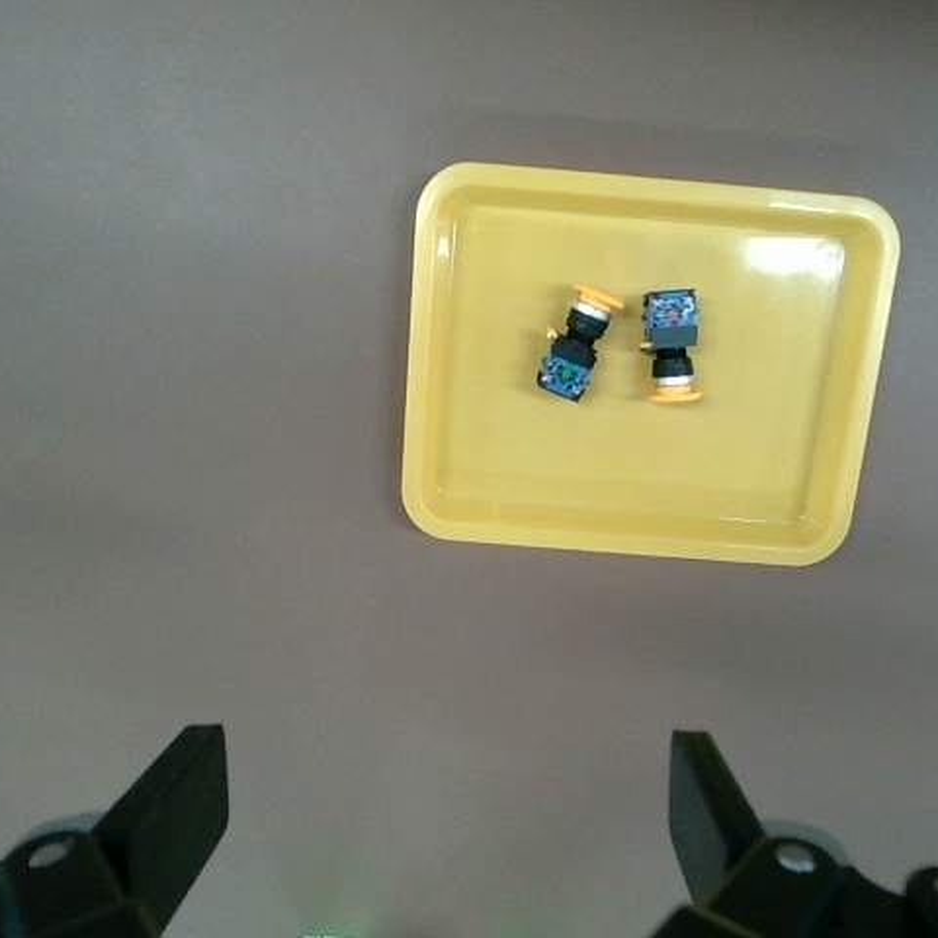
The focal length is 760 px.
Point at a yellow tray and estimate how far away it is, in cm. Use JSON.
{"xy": [745, 473], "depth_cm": 57.8}
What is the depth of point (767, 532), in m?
0.579
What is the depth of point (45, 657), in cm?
61.0
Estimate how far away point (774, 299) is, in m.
0.550
